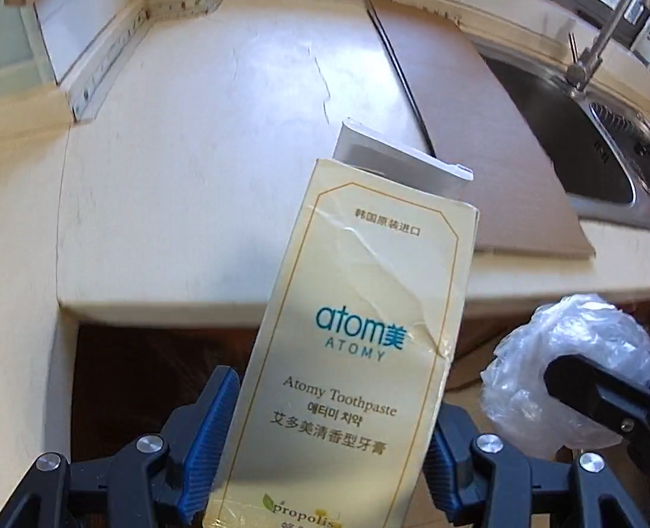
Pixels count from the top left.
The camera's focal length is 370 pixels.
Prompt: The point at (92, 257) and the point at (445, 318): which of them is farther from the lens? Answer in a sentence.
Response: The point at (92, 257) is the more distant one.

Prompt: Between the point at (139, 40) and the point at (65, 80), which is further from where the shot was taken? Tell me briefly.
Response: Probably the point at (139, 40).

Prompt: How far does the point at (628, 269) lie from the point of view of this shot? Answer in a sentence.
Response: The depth is 299 millimeters.

